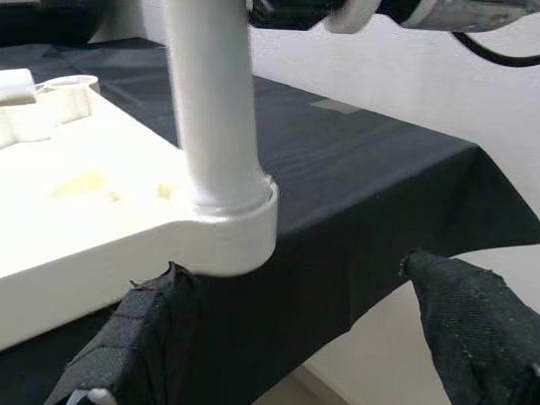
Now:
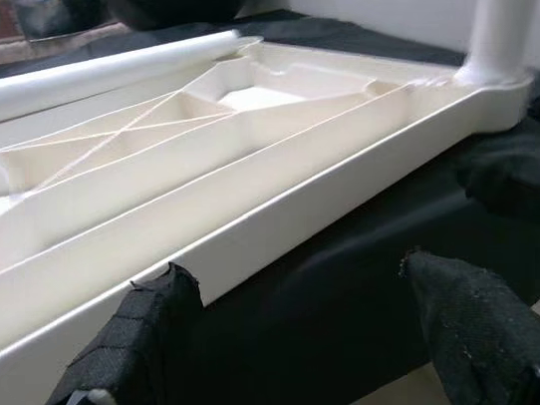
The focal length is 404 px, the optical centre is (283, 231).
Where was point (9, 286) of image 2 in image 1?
out of view
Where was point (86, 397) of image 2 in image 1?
on the gripper
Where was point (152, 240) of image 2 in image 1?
out of view
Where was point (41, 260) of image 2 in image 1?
out of view
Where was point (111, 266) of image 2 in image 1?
out of view
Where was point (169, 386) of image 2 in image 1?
on the gripper
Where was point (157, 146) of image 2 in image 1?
out of view
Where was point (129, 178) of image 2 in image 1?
out of view
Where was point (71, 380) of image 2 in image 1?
on the gripper
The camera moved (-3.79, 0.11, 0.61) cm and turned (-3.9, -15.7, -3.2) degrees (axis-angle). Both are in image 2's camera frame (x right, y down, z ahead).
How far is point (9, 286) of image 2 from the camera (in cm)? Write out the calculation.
Match in image 1: out of view, so can't triangulate
Depth by eye ≈ 12.6 cm
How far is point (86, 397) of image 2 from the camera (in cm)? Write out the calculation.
Match in image 1: it moves with the camera, so can't triangulate
Depth by eye ≈ 6.0 cm
